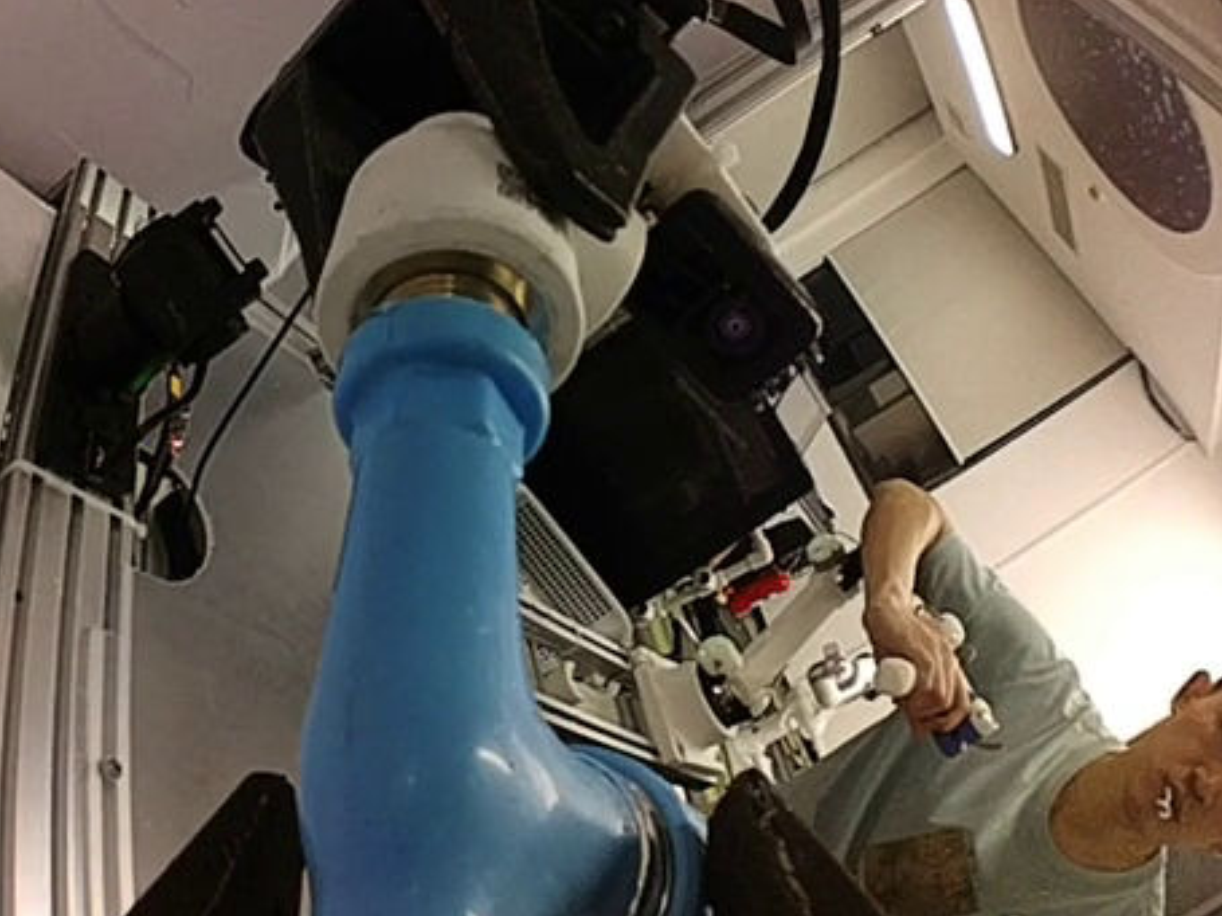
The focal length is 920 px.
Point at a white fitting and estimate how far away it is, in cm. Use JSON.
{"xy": [439, 192], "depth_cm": 11.9}
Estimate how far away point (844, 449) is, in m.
4.974
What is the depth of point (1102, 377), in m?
4.268
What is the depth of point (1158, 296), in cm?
353.4
